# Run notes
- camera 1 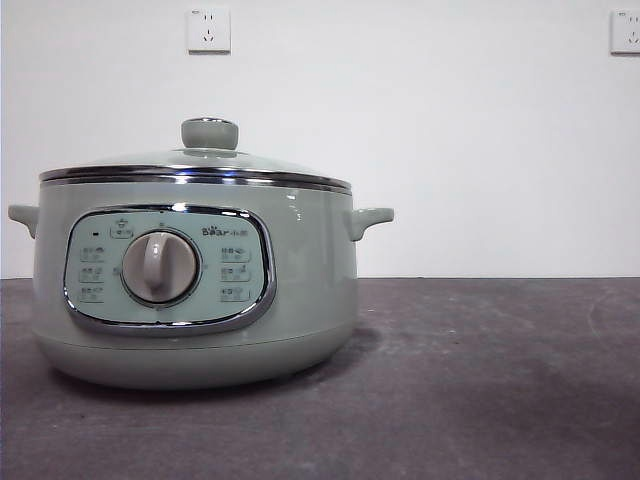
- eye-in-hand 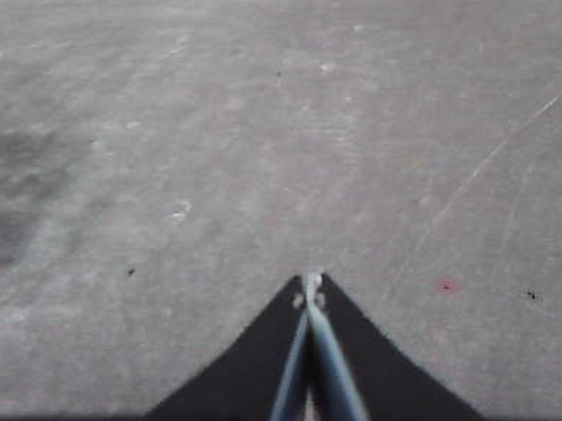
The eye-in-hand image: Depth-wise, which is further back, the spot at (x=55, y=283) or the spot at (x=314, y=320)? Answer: The spot at (x=55, y=283)
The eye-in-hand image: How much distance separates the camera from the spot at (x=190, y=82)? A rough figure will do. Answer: 527 mm
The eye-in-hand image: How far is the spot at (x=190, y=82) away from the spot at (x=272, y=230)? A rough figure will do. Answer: 218 mm
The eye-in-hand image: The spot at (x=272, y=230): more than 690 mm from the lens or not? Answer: Nope
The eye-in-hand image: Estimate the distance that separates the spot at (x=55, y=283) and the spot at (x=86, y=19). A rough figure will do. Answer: 429 mm
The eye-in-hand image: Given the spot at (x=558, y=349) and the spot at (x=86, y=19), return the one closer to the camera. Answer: The spot at (x=558, y=349)
